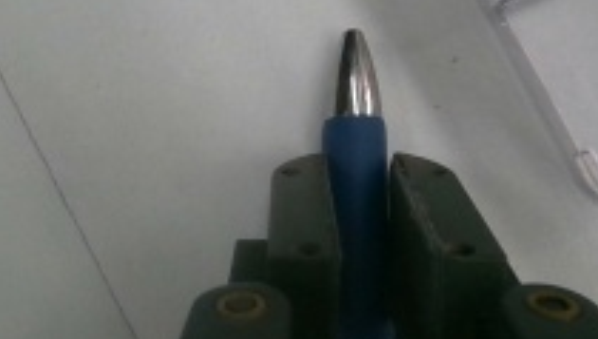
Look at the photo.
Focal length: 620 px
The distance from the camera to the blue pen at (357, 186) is 91 mm.
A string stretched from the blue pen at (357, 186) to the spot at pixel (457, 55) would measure 40 mm.
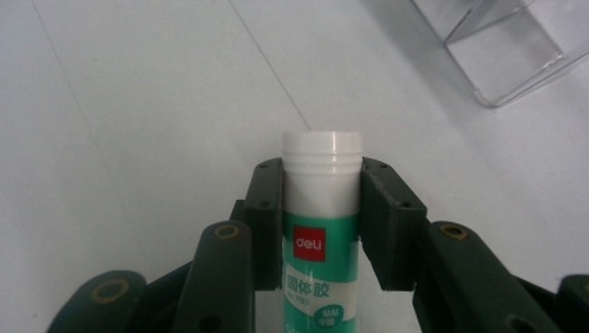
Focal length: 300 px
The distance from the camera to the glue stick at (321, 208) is 78 mm.
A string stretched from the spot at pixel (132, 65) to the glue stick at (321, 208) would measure 131 mm.
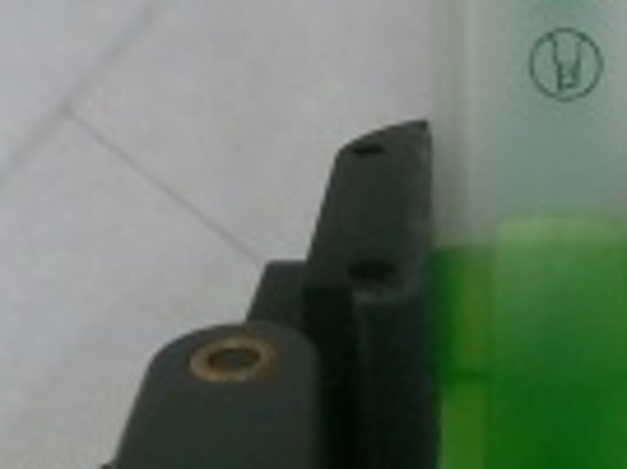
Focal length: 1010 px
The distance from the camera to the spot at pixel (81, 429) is 136 mm.
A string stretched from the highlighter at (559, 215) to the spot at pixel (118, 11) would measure 86 mm.
